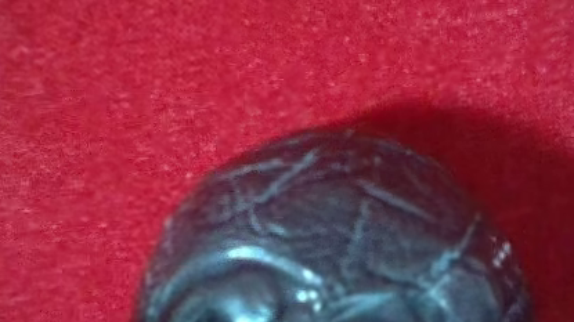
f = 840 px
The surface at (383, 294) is 5.0 cm above the work surface.
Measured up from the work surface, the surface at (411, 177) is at 3.6 cm.
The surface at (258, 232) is 4.7 cm above the work surface.
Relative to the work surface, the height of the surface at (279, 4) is 0.0 cm.
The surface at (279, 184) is 4.1 cm above the work surface.
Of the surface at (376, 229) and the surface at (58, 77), the surface at (376, 229) is higher.
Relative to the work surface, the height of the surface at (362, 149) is 3.3 cm.
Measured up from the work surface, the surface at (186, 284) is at 4.8 cm.
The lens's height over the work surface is 14.6 cm.
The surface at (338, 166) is 3.8 cm above the work surface.
